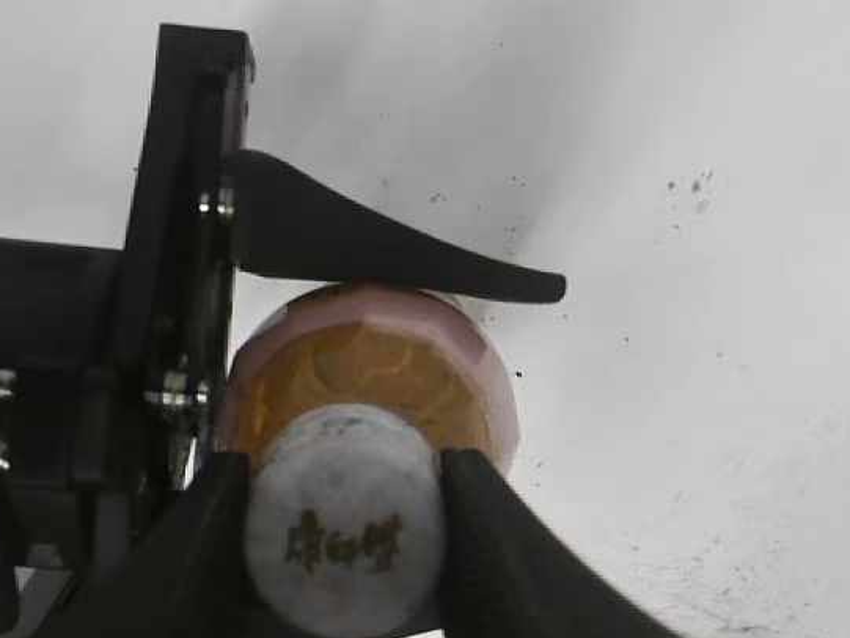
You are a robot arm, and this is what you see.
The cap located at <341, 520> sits 2.3 centimeters from the gripper's fingertips.
